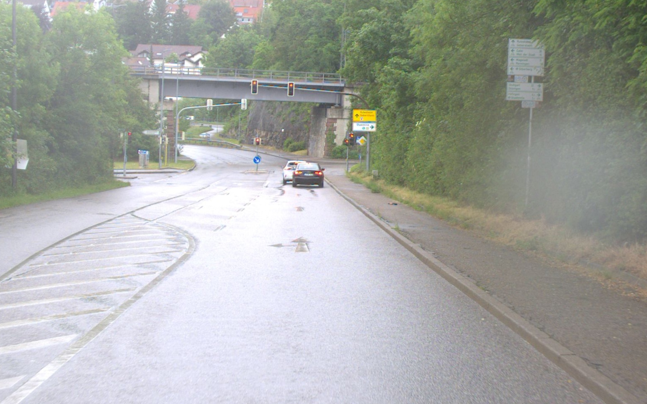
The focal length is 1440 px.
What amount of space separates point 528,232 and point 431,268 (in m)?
8.15

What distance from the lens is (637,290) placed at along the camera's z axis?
716 inches

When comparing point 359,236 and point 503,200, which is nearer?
point 359,236

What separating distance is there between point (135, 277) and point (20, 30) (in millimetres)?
36256

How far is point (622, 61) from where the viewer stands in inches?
825

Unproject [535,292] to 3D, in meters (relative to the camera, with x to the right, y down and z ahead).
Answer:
(2.43, 1.03, 16.51)

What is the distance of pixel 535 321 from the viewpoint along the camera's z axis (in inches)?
521

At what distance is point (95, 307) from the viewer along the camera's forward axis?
48.4 ft

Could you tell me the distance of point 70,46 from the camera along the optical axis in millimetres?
63767

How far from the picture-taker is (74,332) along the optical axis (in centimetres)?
1285

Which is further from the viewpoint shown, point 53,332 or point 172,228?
point 172,228

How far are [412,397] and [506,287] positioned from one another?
773cm

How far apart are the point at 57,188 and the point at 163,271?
123ft

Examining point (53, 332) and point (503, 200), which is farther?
point (503, 200)

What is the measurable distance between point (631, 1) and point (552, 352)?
988 centimetres

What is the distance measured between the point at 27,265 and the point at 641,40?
9.34m

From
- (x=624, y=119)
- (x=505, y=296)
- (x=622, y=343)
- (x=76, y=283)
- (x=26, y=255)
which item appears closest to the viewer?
(x=622, y=343)

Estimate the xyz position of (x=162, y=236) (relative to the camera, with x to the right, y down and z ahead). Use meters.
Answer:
(-3.18, 0.67, 28.44)

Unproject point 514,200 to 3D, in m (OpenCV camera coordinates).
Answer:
(4.74, -0.04, 35.73)

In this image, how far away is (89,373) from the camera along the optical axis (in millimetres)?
10474

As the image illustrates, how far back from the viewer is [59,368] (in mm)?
10640

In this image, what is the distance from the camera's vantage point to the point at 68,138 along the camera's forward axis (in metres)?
64.9

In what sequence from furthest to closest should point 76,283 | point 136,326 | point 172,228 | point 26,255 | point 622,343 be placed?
1. point 172,228
2. point 26,255
3. point 76,283
4. point 136,326
5. point 622,343
